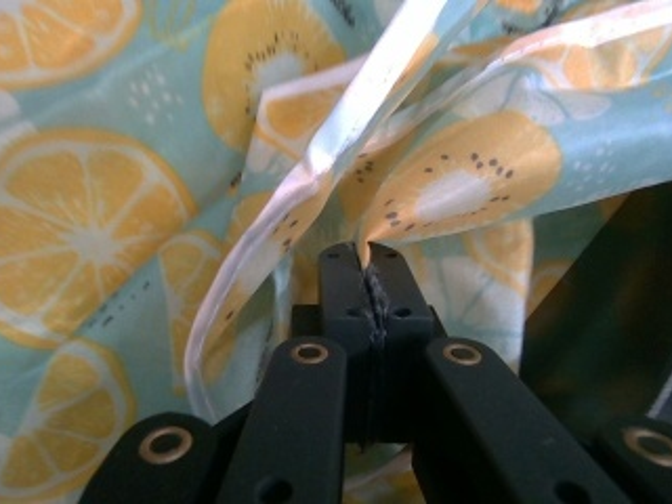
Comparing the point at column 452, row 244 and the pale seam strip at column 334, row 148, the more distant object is the point at column 452, row 244.
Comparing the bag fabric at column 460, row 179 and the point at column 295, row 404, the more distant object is the bag fabric at column 460, row 179.
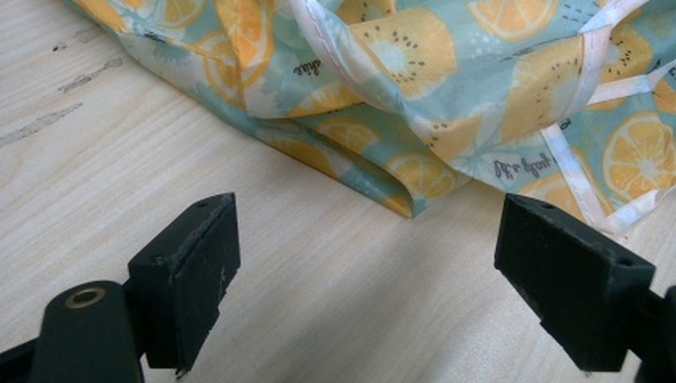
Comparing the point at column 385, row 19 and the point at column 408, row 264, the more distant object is the point at column 408, row 264.
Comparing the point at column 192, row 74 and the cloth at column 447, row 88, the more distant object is the point at column 192, row 74.
